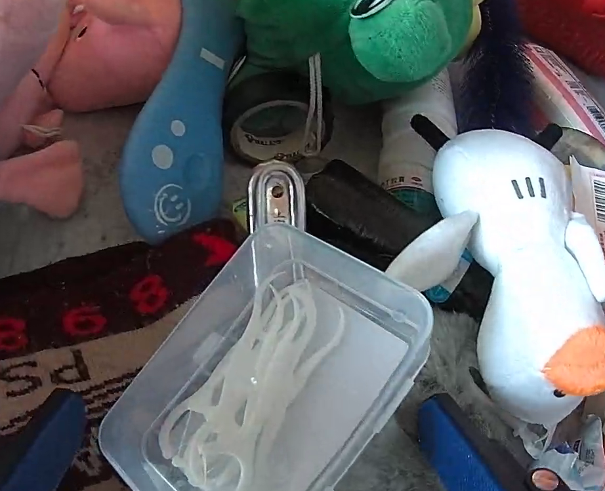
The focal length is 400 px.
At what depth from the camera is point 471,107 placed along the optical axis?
23.3 cm

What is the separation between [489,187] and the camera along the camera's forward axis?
0.135 meters

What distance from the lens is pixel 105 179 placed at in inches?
7.80

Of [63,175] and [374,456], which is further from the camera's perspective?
[63,175]

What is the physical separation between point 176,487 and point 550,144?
0.218 m

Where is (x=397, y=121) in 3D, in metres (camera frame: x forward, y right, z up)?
(0.213, 0.053, 0.068)

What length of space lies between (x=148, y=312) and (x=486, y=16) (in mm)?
301

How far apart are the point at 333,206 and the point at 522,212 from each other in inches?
2.91

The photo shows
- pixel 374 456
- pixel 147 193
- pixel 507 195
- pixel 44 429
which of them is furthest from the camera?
pixel 147 193

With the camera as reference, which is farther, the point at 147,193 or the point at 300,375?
the point at 147,193

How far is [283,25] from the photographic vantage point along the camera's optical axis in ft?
0.538

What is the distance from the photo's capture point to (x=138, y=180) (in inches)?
5.95

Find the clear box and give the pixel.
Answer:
(270, 398)

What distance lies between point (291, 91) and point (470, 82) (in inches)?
5.34

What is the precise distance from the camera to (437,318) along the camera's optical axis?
0.133 metres

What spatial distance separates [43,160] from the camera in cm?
16.8

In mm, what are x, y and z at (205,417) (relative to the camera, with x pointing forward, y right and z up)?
(114, -29, -53)

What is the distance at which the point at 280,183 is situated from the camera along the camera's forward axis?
140 millimetres
